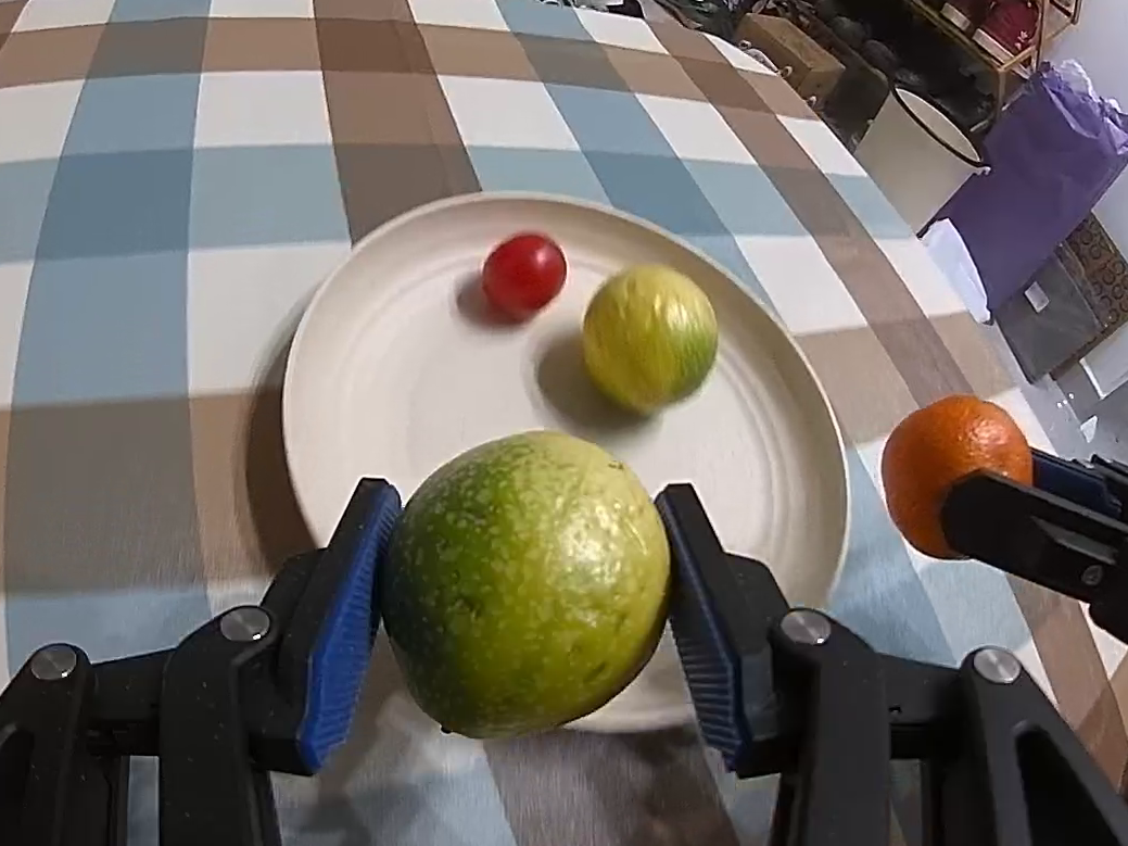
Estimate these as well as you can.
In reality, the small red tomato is 3 centimeters wide.
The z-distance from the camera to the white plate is 22 centimeters.
